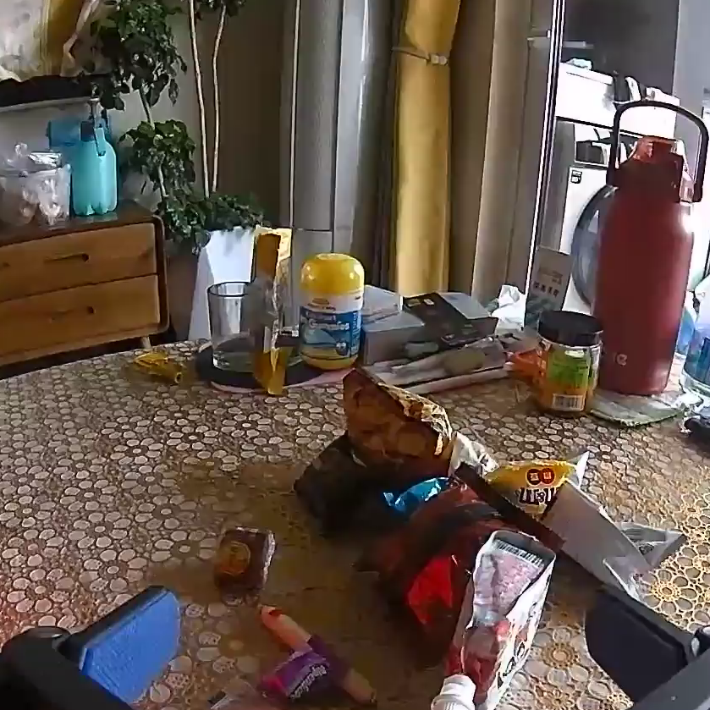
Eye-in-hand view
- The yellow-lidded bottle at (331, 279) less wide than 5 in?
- yes
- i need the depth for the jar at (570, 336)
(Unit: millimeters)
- 536 mm or so.
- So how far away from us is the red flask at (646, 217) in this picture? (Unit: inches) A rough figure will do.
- The camera is 22 in from the red flask at (646, 217).
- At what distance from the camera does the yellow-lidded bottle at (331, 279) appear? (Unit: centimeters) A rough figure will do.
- The depth is 58 cm.
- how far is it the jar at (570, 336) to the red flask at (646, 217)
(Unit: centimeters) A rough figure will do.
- It's about 15 cm.
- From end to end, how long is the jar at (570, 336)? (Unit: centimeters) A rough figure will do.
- That's around 9 cm.
